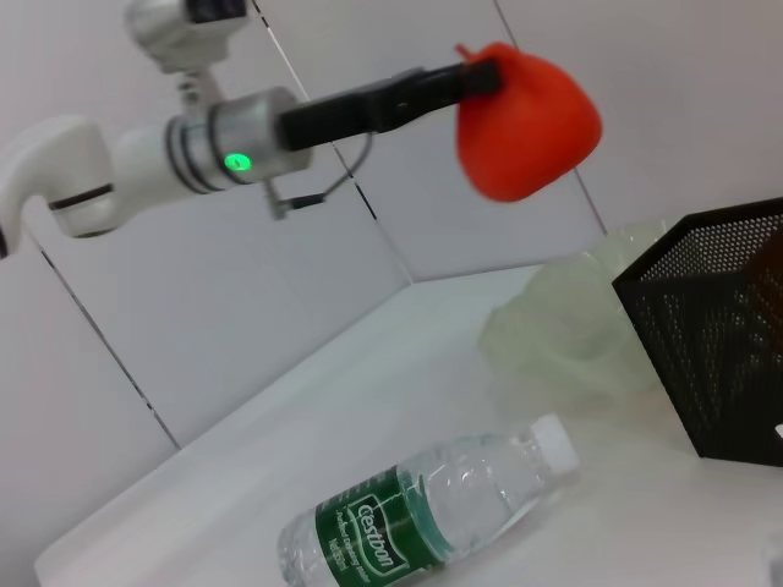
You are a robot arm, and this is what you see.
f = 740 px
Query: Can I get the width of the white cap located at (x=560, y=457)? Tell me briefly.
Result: 1.6 cm wide.
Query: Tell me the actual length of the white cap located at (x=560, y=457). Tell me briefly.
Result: It comes to about 3.3 cm.
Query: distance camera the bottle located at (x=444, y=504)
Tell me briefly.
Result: Roughly 40.9 cm from the viewpoint.
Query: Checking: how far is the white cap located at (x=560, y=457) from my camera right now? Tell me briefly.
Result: 41.3 cm, roughly.
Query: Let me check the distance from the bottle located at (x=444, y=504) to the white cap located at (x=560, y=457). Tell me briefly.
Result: approx 6.9 cm
